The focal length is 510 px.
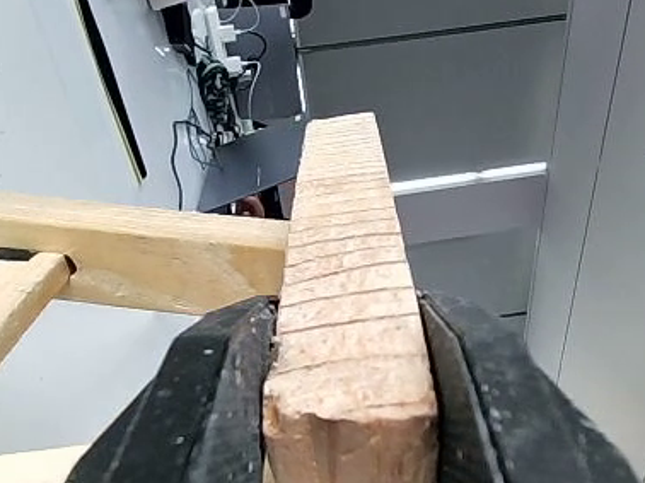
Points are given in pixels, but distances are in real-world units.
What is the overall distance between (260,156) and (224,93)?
224 mm

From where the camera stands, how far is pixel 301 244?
11.9cm

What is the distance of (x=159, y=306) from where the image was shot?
0.638 feet

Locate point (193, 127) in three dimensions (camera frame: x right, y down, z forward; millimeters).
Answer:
(-250, -221, 1028)

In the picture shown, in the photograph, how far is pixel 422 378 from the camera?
0.258 feet

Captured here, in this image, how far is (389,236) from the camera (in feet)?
0.391

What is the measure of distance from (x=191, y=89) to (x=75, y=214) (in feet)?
3.121

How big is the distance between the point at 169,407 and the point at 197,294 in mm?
129

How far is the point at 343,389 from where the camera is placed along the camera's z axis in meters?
0.078

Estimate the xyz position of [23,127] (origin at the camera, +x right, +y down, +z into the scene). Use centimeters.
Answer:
(-23.4, -8.8, 41.7)

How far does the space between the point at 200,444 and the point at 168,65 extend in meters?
0.959

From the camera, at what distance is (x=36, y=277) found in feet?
0.592

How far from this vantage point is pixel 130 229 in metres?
0.183

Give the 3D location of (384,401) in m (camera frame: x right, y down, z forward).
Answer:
(0.009, 0.024, 0.075)

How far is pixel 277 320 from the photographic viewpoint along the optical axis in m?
0.095

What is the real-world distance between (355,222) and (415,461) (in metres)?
0.063

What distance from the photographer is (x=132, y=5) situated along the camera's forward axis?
30.02 inches

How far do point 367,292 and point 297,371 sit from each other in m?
0.025
